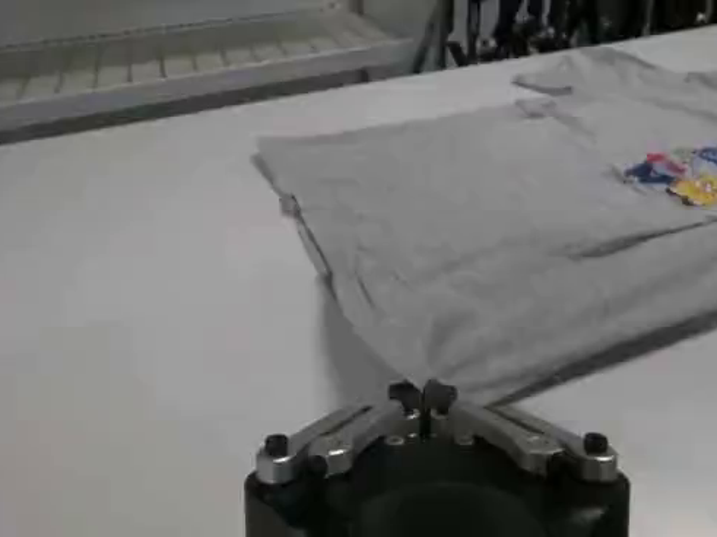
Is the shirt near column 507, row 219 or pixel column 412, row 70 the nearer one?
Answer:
It's the shirt near column 507, row 219.
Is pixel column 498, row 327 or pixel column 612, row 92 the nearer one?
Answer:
It's pixel column 498, row 327.
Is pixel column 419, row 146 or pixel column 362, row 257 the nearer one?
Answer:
It's pixel column 362, row 257.
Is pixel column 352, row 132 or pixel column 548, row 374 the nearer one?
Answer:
It's pixel column 548, row 374.
